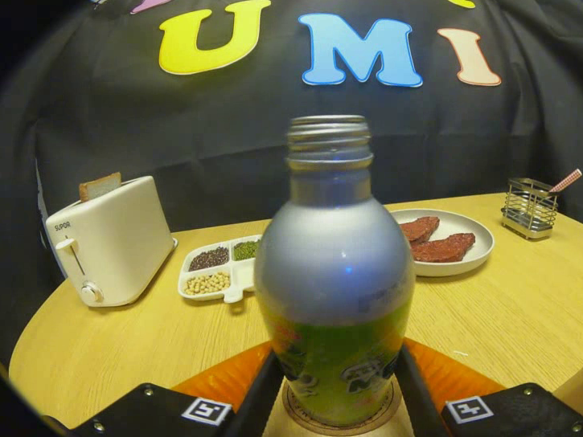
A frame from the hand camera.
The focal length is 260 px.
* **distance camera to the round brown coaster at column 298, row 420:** 124 mm
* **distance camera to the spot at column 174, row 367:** 190 mm
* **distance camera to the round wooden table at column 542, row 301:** 172 mm
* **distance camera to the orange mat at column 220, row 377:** 95 mm
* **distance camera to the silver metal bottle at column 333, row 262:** 70 mm
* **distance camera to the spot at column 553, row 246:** 258 mm
